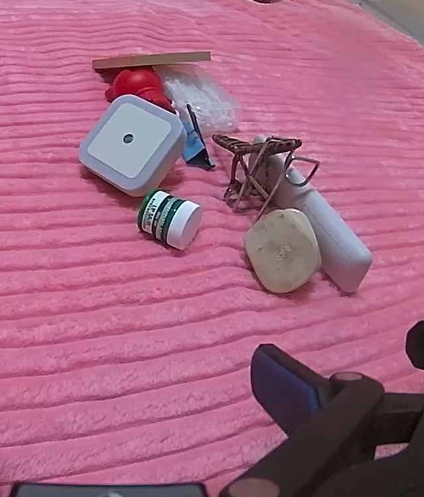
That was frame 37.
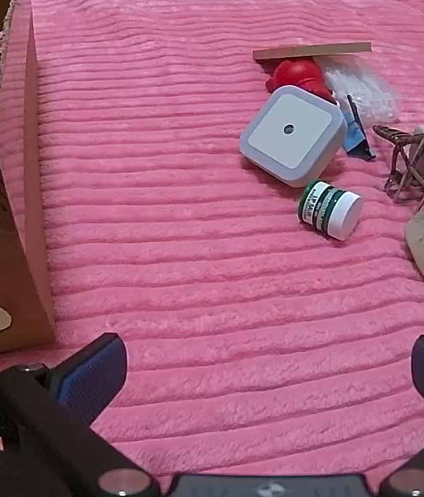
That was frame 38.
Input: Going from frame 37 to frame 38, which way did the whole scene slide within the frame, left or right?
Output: right
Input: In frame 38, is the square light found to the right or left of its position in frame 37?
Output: right
